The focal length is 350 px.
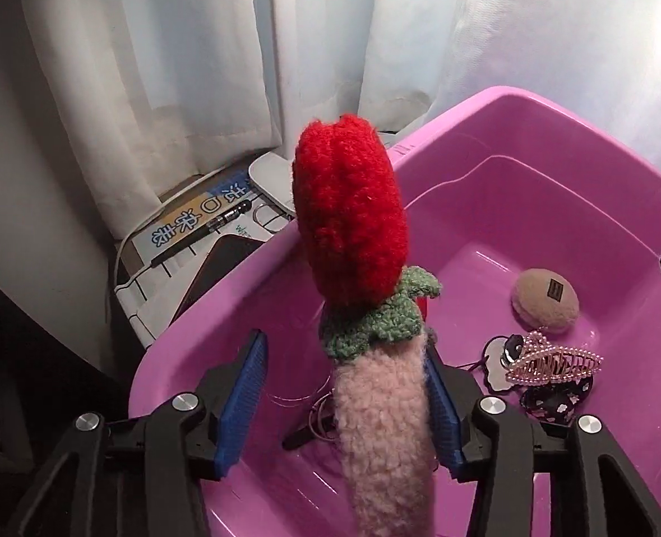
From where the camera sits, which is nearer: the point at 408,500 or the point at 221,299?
the point at 408,500

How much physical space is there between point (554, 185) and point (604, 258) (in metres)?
0.09

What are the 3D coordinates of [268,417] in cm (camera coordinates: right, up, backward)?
(-4.0, -9.5, -20.3)

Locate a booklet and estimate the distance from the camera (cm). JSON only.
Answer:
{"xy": [193, 217], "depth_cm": 40.9}

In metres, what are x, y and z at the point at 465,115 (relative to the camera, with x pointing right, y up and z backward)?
(0.090, 0.101, -0.201)

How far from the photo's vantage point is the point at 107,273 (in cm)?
45.6

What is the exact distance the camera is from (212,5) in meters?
0.26

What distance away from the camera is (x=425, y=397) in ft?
0.30

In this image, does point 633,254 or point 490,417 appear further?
point 633,254

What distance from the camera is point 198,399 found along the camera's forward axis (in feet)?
0.26

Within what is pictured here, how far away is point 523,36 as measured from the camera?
20.5 centimetres

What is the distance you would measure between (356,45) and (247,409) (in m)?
0.47

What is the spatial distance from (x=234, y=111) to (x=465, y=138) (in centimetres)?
28.0

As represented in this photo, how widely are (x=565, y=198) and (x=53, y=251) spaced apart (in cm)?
61.2

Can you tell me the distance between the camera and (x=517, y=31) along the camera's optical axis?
0.20 m

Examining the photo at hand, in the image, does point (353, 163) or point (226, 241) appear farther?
point (226, 241)

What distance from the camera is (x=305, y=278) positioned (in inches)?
6.07

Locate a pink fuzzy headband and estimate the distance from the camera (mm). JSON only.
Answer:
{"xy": [384, 447], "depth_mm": 86}

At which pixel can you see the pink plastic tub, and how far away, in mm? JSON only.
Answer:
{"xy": [619, 189], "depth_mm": 213}

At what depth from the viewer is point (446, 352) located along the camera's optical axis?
11.70 inches
